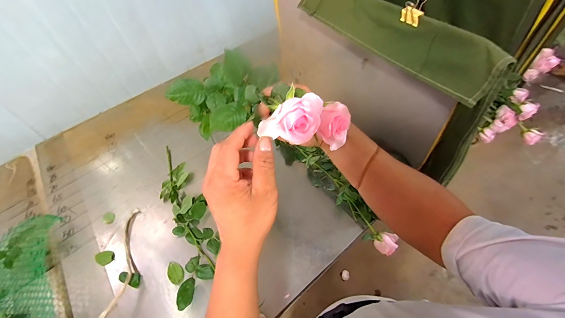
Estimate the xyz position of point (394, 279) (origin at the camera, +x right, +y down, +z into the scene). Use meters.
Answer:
(0.524, 0.566, 1.184)

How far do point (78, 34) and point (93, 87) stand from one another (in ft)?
0.668

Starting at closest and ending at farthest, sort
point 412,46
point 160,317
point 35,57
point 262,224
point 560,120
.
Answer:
1. point 262,224
2. point 412,46
3. point 160,317
4. point 35,57
5. point 560,120

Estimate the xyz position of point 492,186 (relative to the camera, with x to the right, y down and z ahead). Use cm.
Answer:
(123.1, 16.4, 148.2)

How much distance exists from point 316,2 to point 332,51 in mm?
118

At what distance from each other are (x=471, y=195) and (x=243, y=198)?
165.7 cm

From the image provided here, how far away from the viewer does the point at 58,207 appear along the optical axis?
74.1cm

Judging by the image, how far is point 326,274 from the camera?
4.192 ft

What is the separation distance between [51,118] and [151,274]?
2.854ft

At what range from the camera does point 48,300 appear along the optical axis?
576 mm

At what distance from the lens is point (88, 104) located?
3.494ft

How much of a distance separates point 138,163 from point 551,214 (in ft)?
6.622

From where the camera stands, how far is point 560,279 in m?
0.218

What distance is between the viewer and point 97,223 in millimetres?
691

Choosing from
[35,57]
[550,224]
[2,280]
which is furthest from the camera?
[550,224]

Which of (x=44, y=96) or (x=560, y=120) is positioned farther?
(x=560, y=120)

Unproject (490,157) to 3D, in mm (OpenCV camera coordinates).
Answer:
(1308, -7, 1590)

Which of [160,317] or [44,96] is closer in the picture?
[160,317]

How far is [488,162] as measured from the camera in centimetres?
157.4

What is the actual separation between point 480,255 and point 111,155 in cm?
98.1

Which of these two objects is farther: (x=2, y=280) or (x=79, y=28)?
(x=79, y=28)

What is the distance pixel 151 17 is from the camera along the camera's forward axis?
1046 mm

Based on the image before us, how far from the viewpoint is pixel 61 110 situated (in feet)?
3.361
